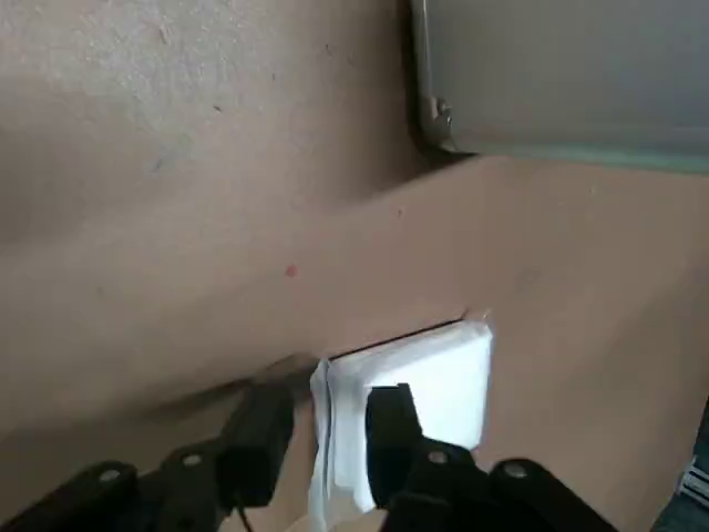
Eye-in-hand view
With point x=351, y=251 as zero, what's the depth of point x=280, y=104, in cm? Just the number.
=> -3.6
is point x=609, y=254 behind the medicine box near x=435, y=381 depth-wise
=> Yes.
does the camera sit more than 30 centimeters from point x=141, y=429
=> No.
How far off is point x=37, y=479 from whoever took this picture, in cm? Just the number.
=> 13.4
